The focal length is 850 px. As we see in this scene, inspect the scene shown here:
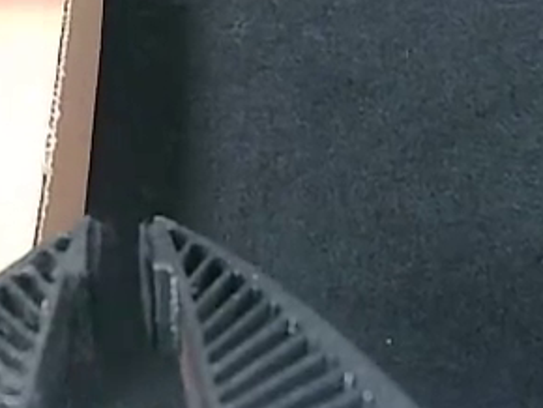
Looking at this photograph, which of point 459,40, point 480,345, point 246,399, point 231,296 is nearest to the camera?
point 246,399

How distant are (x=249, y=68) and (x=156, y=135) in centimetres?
3.4

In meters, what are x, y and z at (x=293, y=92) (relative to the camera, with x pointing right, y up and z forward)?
(0.006, 0.031, 0.240)

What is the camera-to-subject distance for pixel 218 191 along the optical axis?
227 mm

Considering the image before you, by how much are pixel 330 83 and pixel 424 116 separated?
0.027m

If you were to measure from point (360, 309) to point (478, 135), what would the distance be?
2.32 inches

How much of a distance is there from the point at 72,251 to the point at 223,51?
0.131 meters

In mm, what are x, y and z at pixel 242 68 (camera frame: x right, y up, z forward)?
(-8, 39, 244)

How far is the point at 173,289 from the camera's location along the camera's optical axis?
12.2 cm

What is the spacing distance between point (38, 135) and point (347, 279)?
3.64 inches

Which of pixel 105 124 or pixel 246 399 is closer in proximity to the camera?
pixel 246 399

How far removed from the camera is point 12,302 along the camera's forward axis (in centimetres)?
11.4

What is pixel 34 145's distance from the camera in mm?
229

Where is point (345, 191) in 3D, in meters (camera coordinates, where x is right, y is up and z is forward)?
(0.019, 0.003, 0.227)

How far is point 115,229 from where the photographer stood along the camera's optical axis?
0.222 m

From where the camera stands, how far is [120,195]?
22.6cm

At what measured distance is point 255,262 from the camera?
8.58 inches

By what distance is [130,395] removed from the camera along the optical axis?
203mm

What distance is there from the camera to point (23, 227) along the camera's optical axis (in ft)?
0.719

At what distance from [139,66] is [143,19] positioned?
0.017m

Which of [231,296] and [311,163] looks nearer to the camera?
[231,296]

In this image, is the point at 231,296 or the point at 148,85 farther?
the point at 148,85

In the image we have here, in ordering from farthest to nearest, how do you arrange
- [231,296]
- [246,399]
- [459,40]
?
[459,40], [231,296], [246,399]
